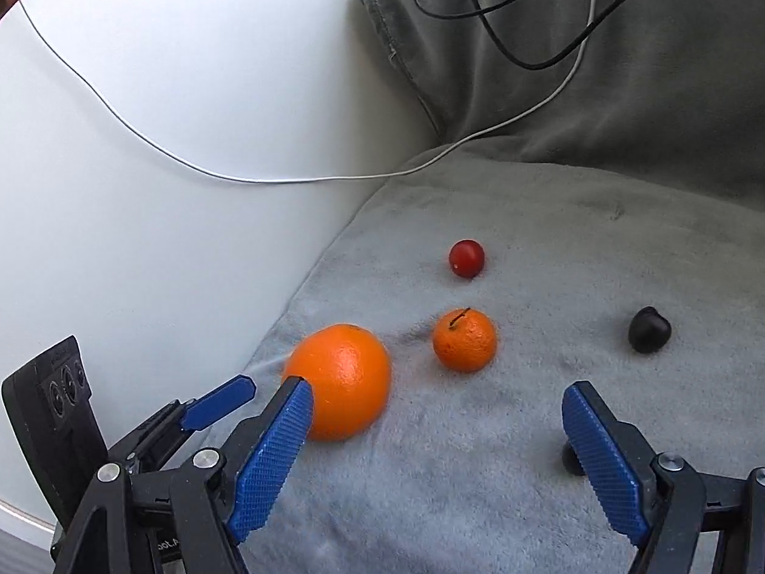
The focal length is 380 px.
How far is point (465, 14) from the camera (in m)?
0.19
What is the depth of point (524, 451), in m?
0.18
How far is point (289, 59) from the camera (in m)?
0.26
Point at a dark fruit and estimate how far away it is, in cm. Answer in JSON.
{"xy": [650, 329], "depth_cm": 16.8}
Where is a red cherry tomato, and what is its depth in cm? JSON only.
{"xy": [468, 258], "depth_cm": 24.9}
